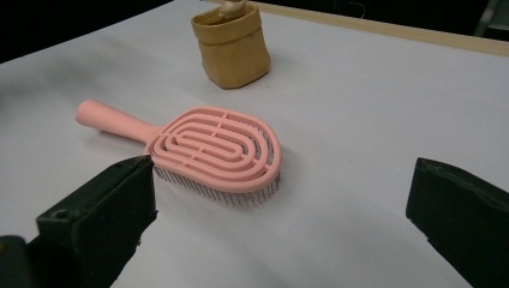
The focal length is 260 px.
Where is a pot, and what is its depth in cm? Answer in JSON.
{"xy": [233, 51], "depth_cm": 28.6}
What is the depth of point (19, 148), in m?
0.29
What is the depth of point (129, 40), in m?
0.49
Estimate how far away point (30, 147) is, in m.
0.29
